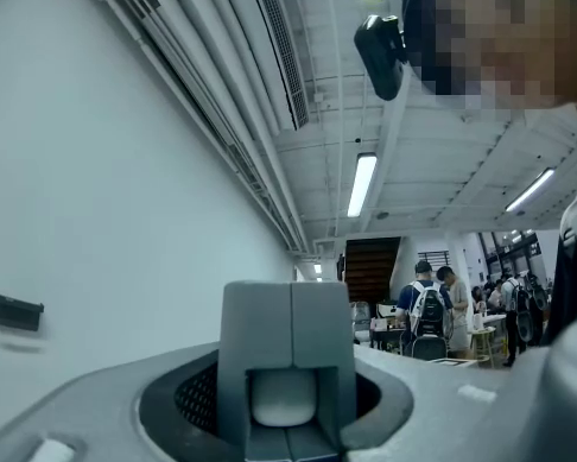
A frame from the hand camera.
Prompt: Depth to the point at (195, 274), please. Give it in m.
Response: Around 1.171 metres.

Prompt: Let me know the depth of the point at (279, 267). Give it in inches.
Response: Maybe 128.3 inches.

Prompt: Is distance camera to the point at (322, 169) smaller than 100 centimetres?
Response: No.

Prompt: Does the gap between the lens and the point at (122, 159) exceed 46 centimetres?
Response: Yes.

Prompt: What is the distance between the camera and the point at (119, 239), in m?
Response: Looks like 0.654 metres.

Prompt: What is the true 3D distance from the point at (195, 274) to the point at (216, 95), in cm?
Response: Straight line: 132.4 centimetres.

